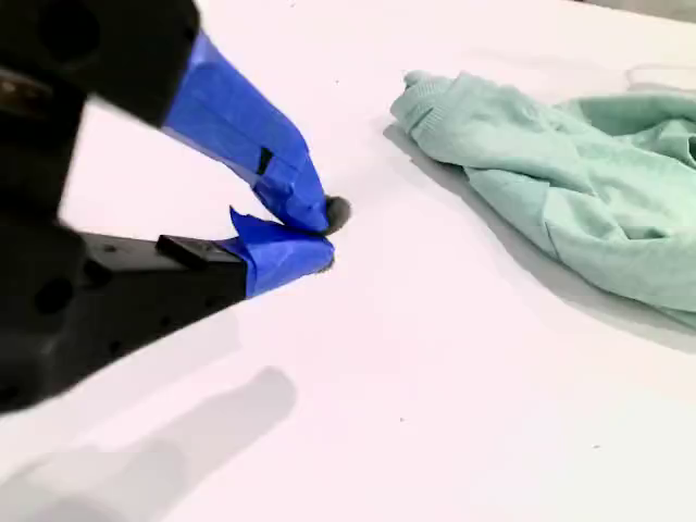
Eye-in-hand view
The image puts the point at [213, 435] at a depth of 13 centimetres.
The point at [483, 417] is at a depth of 14 centimetres.
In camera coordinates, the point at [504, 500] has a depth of 12 centimetres.
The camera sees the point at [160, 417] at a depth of 14 centimetres.
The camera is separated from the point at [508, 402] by 14 centimetres.
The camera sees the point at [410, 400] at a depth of 14 centimetres.
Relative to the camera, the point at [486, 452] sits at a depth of 13 centimetres.
